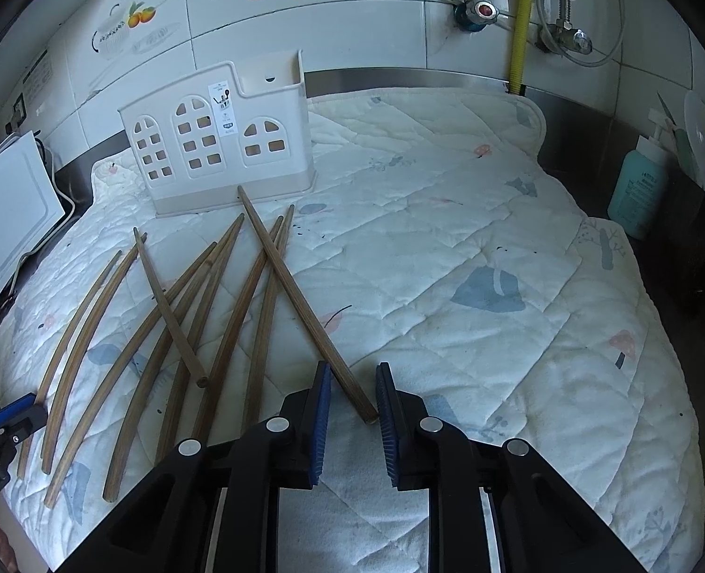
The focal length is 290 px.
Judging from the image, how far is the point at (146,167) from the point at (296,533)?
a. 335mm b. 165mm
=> a
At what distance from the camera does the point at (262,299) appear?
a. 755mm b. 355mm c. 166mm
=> c
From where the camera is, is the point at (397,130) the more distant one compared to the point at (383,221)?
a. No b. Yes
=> b
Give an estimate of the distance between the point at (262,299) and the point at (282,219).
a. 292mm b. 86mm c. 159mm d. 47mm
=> b
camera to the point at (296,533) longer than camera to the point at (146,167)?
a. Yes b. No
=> b
